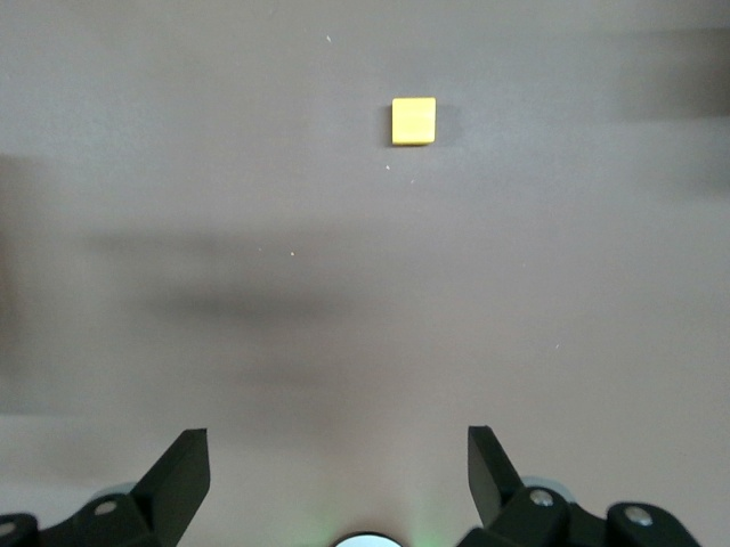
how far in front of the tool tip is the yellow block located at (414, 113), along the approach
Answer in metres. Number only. 0.375
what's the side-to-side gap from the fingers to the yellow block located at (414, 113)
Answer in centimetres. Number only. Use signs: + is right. +6.9
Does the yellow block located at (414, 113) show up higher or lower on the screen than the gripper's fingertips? higher
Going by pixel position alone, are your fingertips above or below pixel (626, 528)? above
